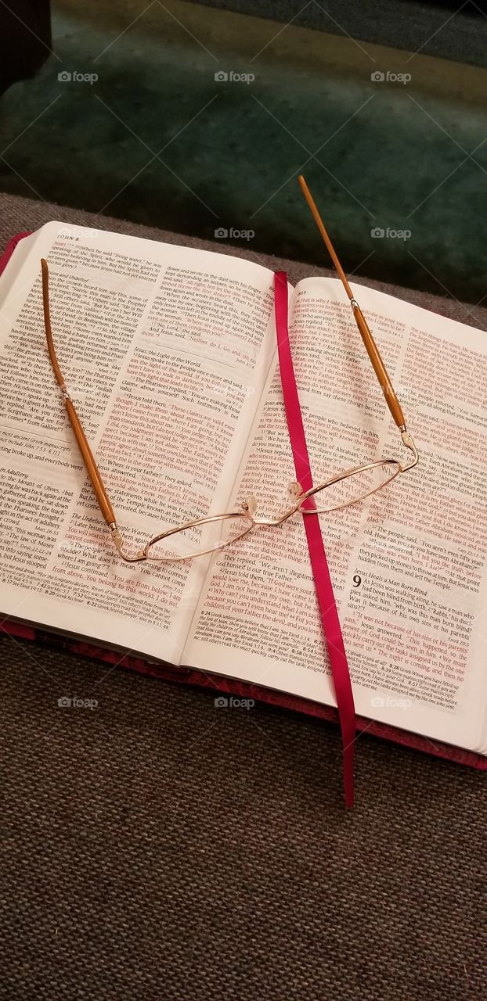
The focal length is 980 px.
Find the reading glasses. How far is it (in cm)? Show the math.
Location: (246, 514)
Endpoints: (99, 504), (402, 414)
Apparent span = sqrt((402 - 99)^2 + (504 - 414)^2) = 316 px
True span: about 13.4 cm
Distance = focal length * true span / apparent span = 980 * 13.4 / 316 = 41.6 cm
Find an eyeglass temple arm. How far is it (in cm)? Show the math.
Location: (73, 414)
Endpoints: (41, 260), (110, 525)
Apparent span = sqrt((110 - 41)^2 + (525 - 260)^2) = 274 px
True span: about 11.6 cm
Distance = focal length * true span / apparent span = 980 * 11.6 / 274 = 41.5 cm
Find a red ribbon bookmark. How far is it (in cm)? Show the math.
Location: (314, 539)
Endpoints: (278, 271), (350, 804)
Apparent span = sqrt((350 - 278)^2 + (804 - 271)^2) = 538 px
True span: about 22.2 cm
Distance = focal length * true span / apparent span = 980 * 22.2 / 538 = 40.4 cm
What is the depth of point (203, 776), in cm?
39.6
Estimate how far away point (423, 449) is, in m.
0.435
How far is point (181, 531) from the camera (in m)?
0.411
